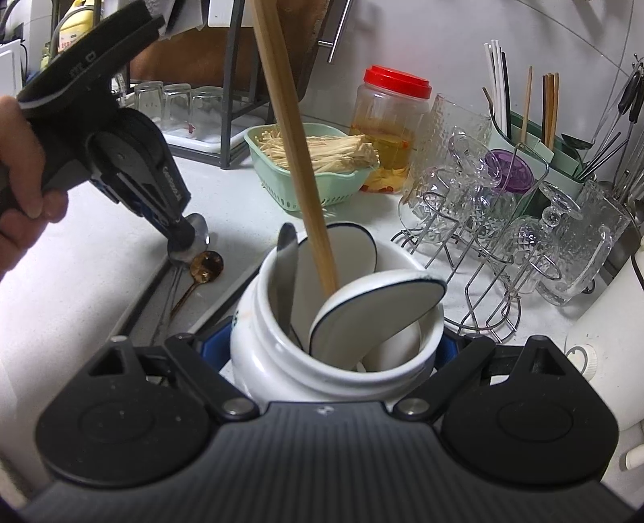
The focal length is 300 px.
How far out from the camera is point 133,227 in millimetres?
267

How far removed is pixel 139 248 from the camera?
25.0cm

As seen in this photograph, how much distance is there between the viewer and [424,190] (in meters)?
0.284

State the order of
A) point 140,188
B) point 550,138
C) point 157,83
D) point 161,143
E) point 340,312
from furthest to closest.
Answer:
point 157,83, point 550,138, point 140,188, point 161,143, point 340,312

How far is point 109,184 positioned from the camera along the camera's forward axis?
0.510 feet

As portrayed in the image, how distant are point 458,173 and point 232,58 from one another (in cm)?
28.0

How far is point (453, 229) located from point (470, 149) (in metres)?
0.083

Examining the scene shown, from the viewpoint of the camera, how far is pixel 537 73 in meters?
0.308

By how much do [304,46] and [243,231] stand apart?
27.4 centimetres

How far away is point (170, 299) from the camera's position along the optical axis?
0.715 feet

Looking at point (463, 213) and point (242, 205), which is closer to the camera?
point (463, 213)

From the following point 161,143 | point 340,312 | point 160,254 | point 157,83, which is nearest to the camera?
point 340,312

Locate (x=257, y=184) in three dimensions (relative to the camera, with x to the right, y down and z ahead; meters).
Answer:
(-0.088, -0.080, 0.367)

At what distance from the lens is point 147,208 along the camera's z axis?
0.188 meters

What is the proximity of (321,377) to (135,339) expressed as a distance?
183 mm

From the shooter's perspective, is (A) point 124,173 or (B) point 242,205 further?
(B) point 242,205

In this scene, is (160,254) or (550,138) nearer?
(160,254)

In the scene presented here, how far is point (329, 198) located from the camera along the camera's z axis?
0.329 m

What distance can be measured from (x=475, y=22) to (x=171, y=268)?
502mm

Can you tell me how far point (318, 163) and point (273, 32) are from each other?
9.27 inches

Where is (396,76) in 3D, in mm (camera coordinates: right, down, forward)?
(87, -213, 319)

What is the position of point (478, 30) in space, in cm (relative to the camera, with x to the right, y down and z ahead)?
(22.2, -31.7, 30.6)

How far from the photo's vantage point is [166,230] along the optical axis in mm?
212
